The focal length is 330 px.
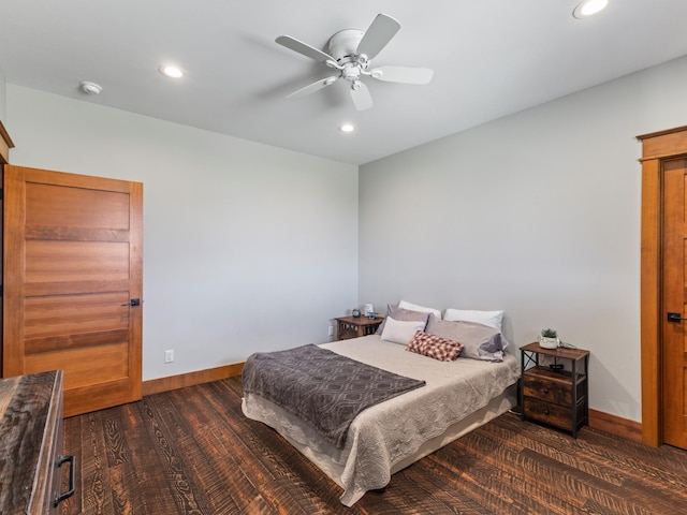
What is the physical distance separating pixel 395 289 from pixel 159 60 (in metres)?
3.49

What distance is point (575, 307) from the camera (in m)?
2.89

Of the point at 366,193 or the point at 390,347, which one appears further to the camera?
the point at 366,193

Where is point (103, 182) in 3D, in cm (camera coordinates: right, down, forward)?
(-222, -69, 308)

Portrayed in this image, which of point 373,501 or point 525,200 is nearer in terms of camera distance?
point 373,501

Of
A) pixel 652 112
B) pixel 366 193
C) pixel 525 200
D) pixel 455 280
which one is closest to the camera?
pixel 652 112

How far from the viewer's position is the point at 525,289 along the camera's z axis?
10.6 ft

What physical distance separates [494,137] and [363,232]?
2241mm

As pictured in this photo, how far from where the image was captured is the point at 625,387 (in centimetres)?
263

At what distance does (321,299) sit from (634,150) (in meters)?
3.69

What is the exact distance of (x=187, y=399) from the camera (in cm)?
333

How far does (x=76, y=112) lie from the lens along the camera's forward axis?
121 inches

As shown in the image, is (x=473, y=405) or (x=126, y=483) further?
(x=473, y=405)

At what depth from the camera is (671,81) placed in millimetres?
2449

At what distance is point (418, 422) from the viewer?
7.29 feet

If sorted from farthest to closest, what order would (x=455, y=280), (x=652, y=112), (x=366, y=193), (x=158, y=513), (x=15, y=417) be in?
1. (x=366, y=193)
2. (x=455, y=280)
3. (x=652, y=112)
4. (x=158, y=513)
5. (x=15, y=417)

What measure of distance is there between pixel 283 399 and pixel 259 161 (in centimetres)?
293

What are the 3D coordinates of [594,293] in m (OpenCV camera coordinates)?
(2.10, 0.30, 2.79)

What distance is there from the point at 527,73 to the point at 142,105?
11.1 feet

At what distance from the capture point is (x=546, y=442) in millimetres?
2551

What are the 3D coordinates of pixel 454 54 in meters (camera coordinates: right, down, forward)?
(0.79, -1.44, 2.35)

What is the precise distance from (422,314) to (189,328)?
2572 millimetres

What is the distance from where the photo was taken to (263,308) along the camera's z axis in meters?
4.24
